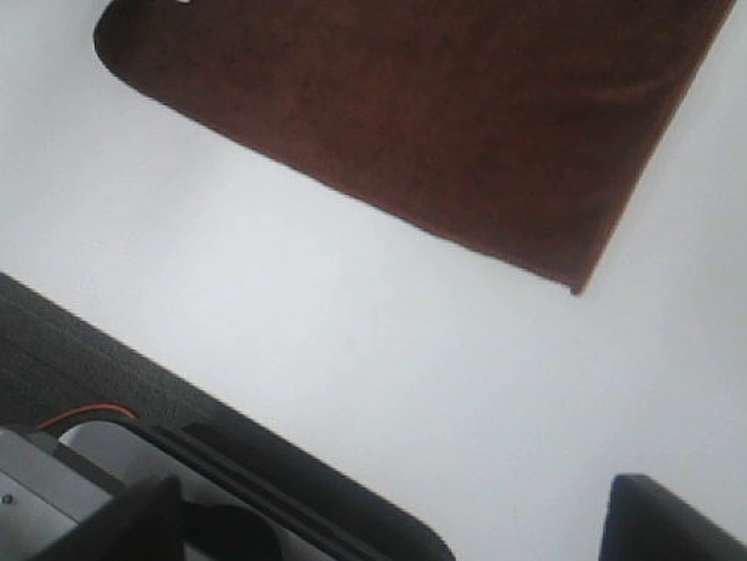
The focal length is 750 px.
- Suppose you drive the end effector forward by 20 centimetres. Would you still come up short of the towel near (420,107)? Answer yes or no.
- yes
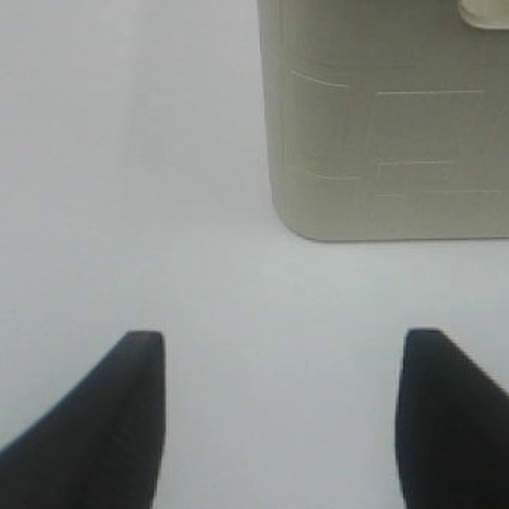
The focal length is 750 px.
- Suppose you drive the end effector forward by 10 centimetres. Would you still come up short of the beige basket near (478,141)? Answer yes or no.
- yes
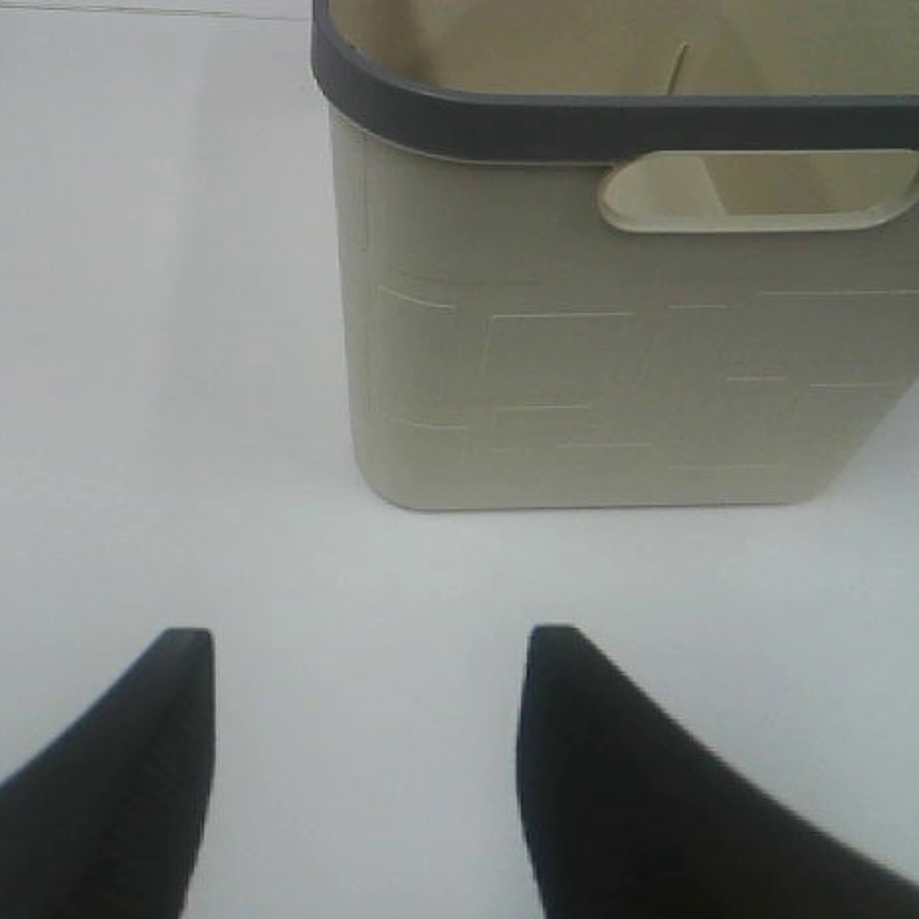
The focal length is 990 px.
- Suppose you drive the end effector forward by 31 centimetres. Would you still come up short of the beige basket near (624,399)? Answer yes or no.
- no
